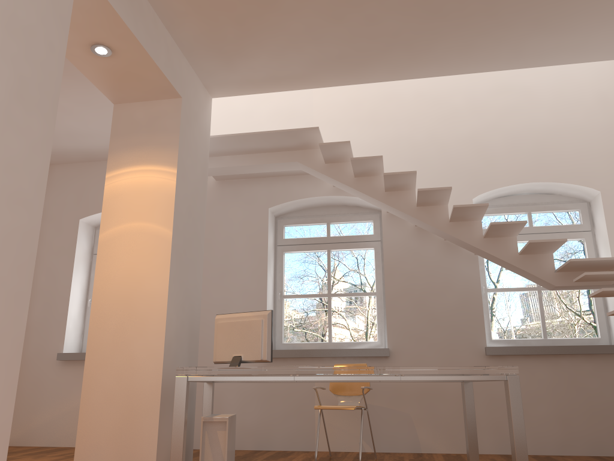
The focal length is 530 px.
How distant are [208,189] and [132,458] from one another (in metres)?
3.38

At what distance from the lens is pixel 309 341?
778cm

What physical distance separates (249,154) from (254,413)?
2.73m

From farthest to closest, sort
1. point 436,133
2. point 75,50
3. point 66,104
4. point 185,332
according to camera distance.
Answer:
point 436,133 → point 66,104 → point 185,332 → point 75,50

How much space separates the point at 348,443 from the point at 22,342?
372 cm

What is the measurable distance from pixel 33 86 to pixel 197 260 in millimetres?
2314

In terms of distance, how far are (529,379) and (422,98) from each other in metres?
3.29

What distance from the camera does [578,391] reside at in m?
5.12

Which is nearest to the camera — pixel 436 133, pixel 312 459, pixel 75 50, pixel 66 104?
pixel 75 50

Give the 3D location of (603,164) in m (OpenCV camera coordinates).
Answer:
(3.17, -0.71, 5.68)

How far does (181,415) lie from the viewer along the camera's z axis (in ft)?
11.1

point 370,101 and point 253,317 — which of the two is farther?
point 370,101

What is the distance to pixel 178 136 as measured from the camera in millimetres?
4438

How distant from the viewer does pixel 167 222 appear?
13.9 ft

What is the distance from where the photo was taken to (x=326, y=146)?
510 centimetres

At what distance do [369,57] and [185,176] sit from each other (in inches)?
75.1

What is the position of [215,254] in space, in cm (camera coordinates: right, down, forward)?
(-106, 27, 616)

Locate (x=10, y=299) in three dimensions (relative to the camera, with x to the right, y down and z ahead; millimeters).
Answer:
(-1344, 314, 2410)

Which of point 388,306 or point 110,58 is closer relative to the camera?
point 110,58

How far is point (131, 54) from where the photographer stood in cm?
395

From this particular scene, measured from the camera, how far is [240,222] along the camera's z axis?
20.4 ft

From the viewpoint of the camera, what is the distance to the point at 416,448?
17.1ft

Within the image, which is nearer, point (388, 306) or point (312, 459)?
point (312, 459)
